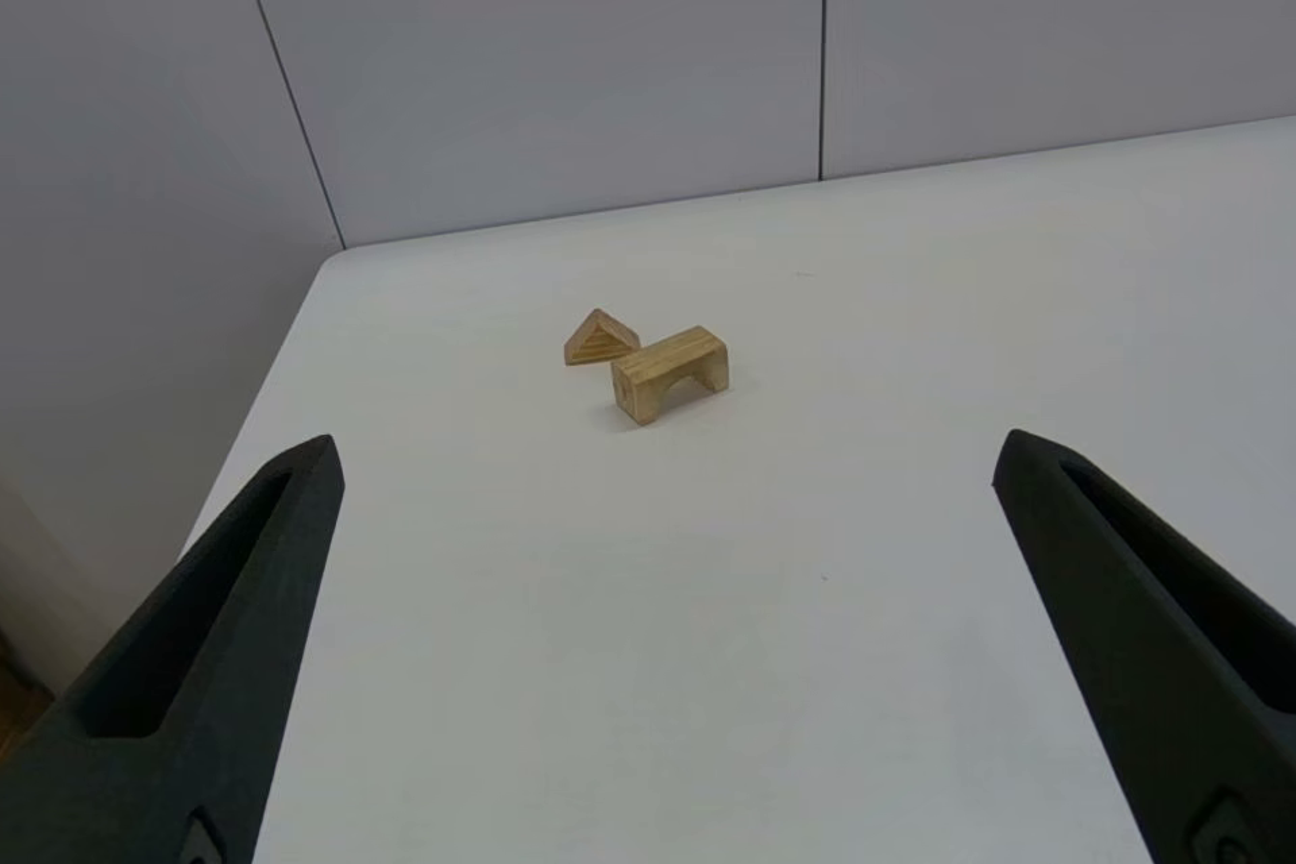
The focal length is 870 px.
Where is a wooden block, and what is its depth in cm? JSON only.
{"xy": [686, 355], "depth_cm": 48.0}
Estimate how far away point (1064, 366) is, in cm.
47.9
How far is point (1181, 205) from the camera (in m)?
0.603
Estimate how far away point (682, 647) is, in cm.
36.8
